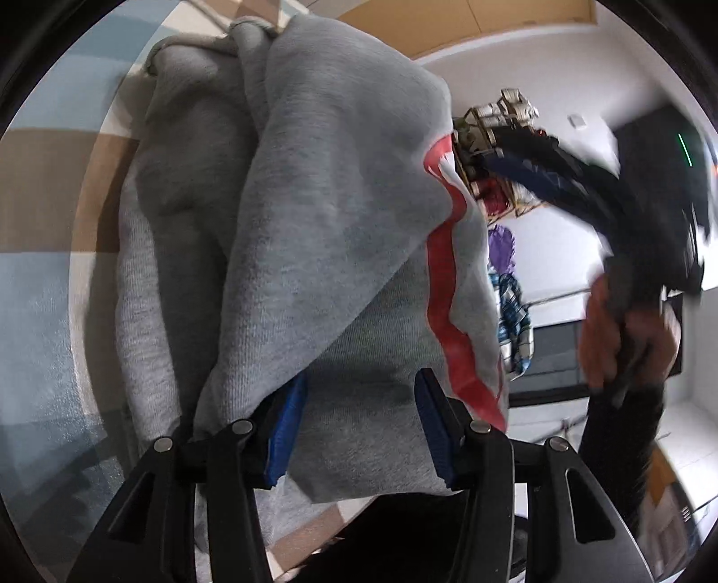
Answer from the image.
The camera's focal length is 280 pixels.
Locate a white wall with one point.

<552, 251>

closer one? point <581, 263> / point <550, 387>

point <581, 263>

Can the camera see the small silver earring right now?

no

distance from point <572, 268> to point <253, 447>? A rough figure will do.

around 177 cm

